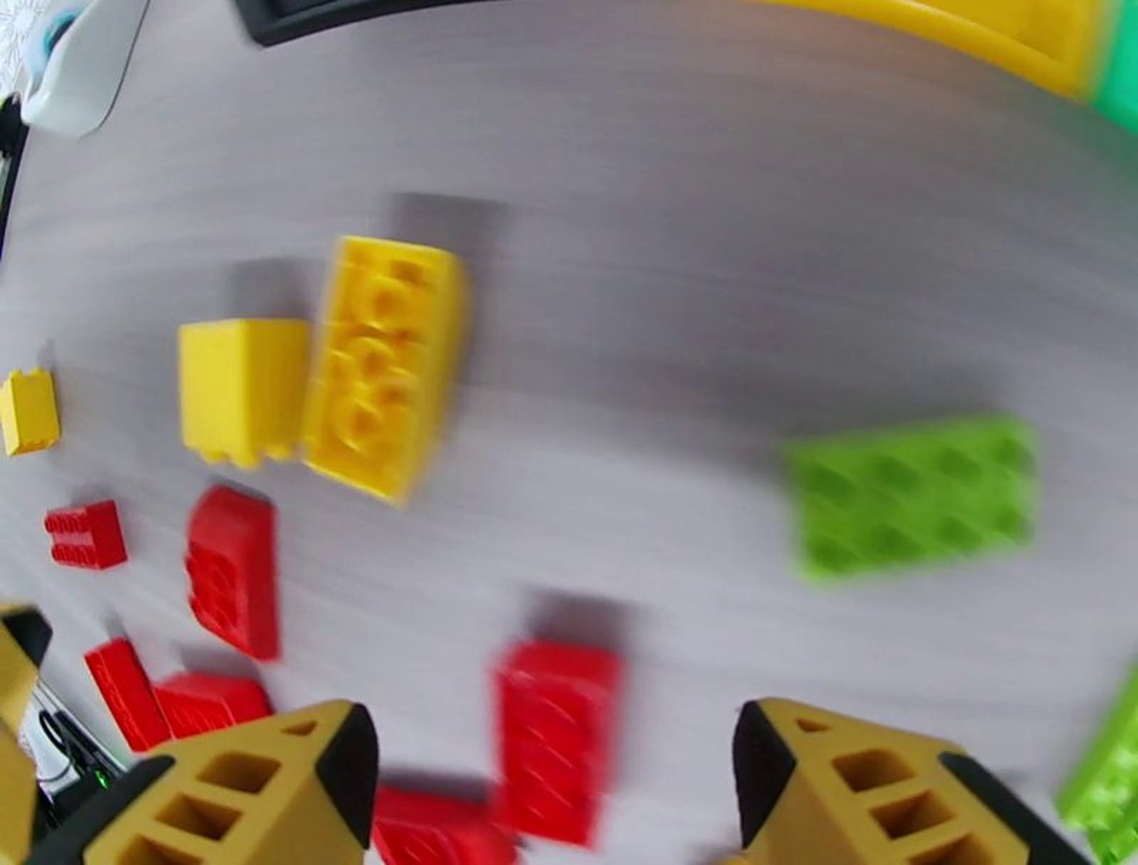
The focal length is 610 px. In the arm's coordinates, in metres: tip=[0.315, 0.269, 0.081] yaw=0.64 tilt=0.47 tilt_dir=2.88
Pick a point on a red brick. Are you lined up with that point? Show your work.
Red brick: at (559, 741)
Where the gripper would land: (652, 594)
Gap right in the picture ~ -0.019 m
Gap up in the picture ~ -0.037 m
Picture right, in the arm's axes = (cos(yaw), sin(yaw)) = (cos(0.64), sin(0.64)) = (0.802, 0.597)
Picture up, in the arm's axes = (-sin(yaw), cos(yaw)) = (-0.597, 0.802)
Move = gap right * picture right + gap up * picture up = -0.019 * (0.802, 0.597) + (-0.037) * (-0.597, 0.802) = (0.007, -0.041) m
New position = tip + move = (0.315, 0.269) + (0.007, -0.041) = (0.322, 0.228) m
Distance to move = sqrt(0.007**2 + (-0.041)**2) = 0.042 m
Lined up (within 0.02 m)? 0.042 >= 0.02, so no
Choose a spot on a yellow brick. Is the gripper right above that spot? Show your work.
Yellow brick: at (384, 364)
Where the gripper would land: (652, 594)
Gap right in the picture ~ -0.065 m
Gap up in the picture ~ 0.061 m
Picture right, in the arm's axes = (cos(yaw), sin(yaw)) = (cos(0.64), sin(0.64)) = (0.802, 0.597)
Picture up, in the arm's axes = (-sin(yaw), cos(yaw)) = (-0.597, 0.802)
Move = gap right * picture right + gap up * picture up = -0.065 * (0.802, 0.597) + 0.061 * (-0.597, 0.802) = (-0.089, 0.010) m
New position = tip + move = (0.315, 0.269) + (-0.089, 0.010) = (0.226, 0.279) m
Distance to move = sqrt((-0.089)**2 + 0.010**2) = 0.090 m
Lined up (within 0.02 m)? 0.090 >= 0.02, so no
